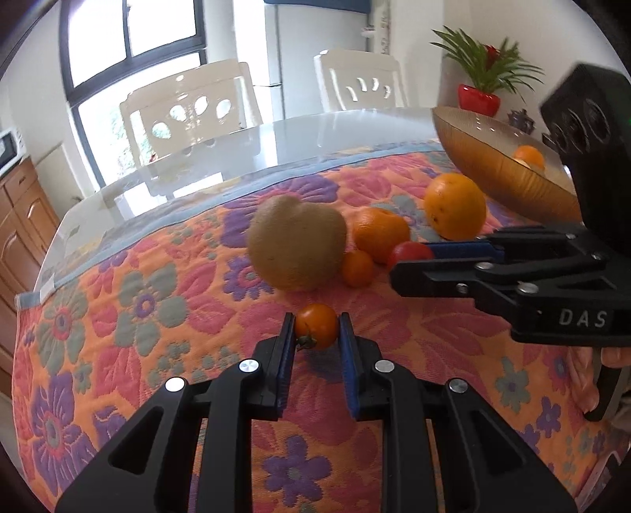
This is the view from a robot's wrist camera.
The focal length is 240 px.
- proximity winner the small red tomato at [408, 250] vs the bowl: The small red tomato.
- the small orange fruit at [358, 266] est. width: 2.0 centimetres.
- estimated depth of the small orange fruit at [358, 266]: 14.5 centimetres.
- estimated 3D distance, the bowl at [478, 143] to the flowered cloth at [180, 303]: 27.6 centimetres.
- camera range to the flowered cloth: 14.8 centimetres.
